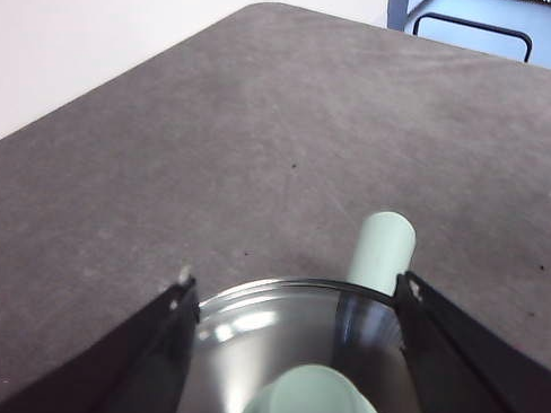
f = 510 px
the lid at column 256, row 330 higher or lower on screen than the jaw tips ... lower
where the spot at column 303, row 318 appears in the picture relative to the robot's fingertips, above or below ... below
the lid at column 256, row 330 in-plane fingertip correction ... left 1 in / down 3 in
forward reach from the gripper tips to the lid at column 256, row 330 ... 3 in
